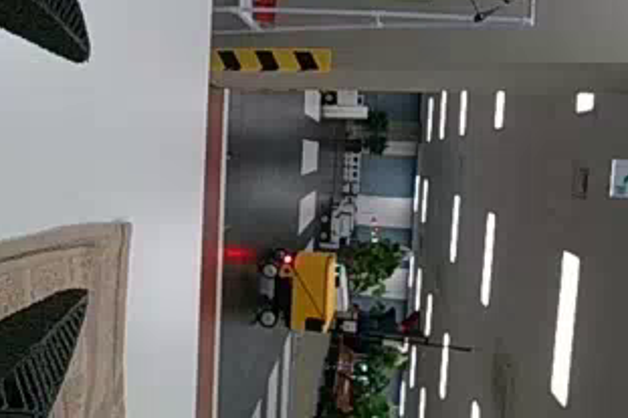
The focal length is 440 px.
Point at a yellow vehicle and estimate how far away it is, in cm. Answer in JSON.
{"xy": [303, 279], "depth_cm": 437.6}
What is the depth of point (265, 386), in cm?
502.4
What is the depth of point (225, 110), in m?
3.221
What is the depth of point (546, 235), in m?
4.196
